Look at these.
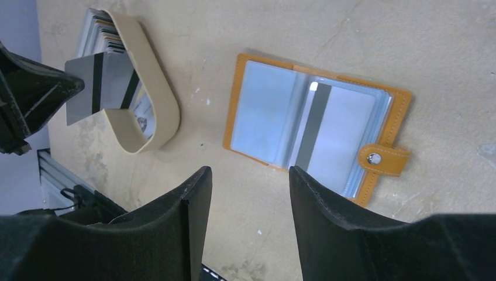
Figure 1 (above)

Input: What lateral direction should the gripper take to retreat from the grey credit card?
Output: right
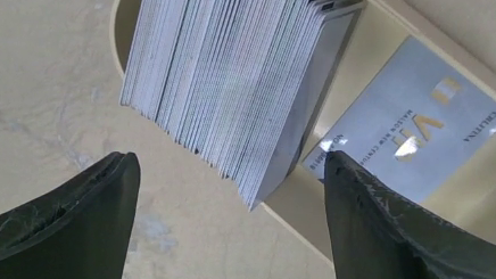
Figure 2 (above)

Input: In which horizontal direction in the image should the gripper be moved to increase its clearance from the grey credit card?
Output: left
